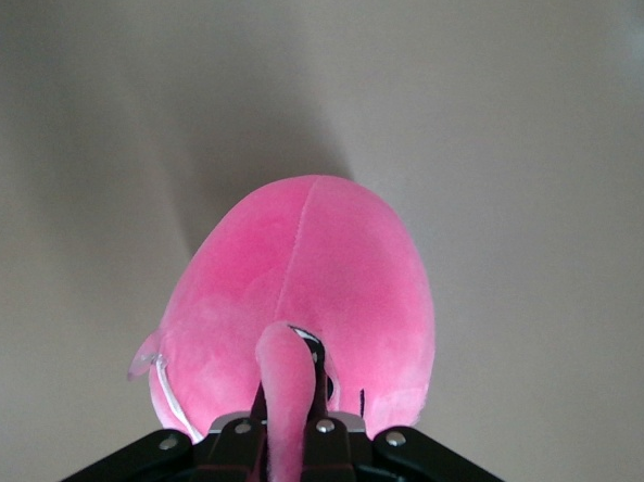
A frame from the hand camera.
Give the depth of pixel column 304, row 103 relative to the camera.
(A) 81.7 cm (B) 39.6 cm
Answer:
(B)
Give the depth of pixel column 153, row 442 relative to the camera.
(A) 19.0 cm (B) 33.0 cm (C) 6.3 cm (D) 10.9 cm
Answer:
(D)
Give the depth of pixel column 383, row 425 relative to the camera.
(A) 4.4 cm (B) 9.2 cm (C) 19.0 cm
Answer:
(C)
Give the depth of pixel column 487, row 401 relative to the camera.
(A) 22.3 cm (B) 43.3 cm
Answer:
(B)
